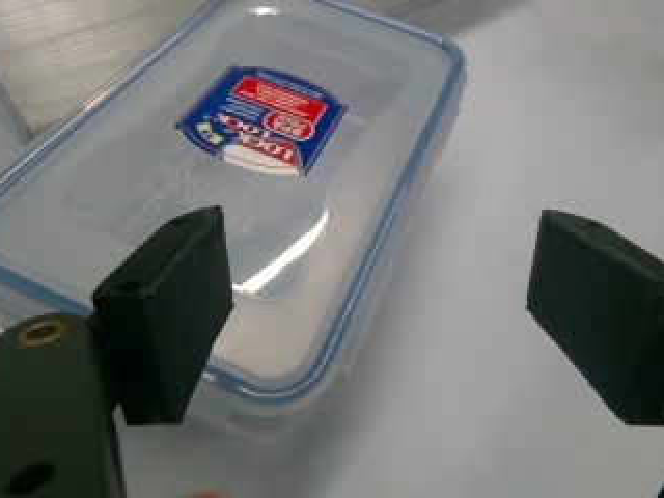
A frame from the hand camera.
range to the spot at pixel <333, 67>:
19.6cm
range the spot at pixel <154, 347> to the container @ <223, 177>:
9.8cm
